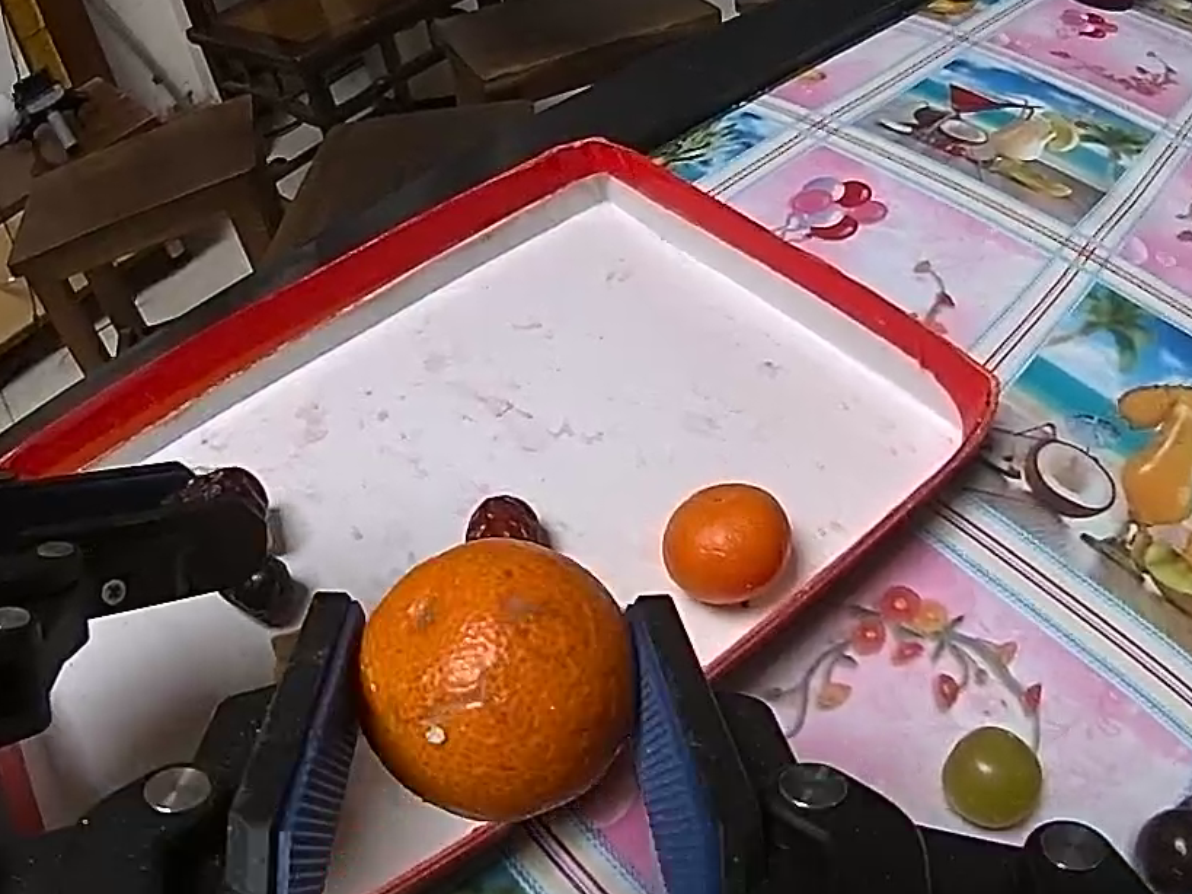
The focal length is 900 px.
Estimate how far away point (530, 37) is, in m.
1.20
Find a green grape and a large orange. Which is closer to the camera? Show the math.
Green grape: pixel (991, 775), depth ≈ 17.3 cm
Large orange: pixel (497, 680), depth ≈ 10.1 cm
Comparison: 10.1 < 17.3
Answer: large orange
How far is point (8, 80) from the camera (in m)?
1.73
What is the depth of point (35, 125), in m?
1.60
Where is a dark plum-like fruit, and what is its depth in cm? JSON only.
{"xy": [1188, 840], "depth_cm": 14.1}
